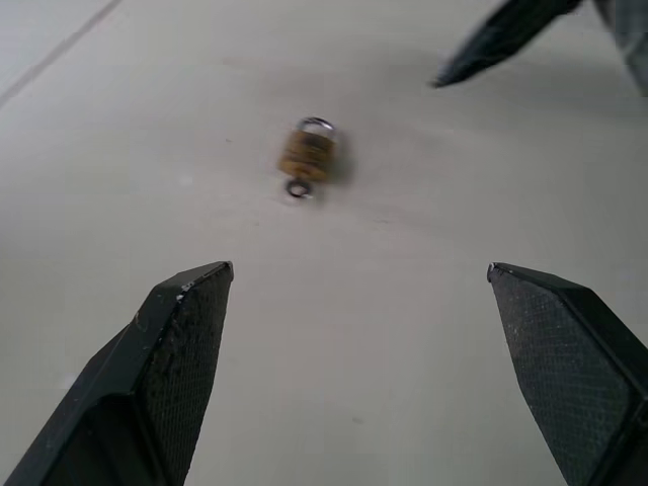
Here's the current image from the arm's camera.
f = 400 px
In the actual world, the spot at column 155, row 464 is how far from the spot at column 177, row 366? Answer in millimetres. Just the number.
15

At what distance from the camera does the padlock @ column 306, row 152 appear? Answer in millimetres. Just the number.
194

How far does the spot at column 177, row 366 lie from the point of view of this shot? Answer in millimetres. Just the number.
68

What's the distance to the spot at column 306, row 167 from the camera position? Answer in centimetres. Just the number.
19.1

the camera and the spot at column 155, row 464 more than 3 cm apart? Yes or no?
Yes

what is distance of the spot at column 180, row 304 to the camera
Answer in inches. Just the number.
2.8

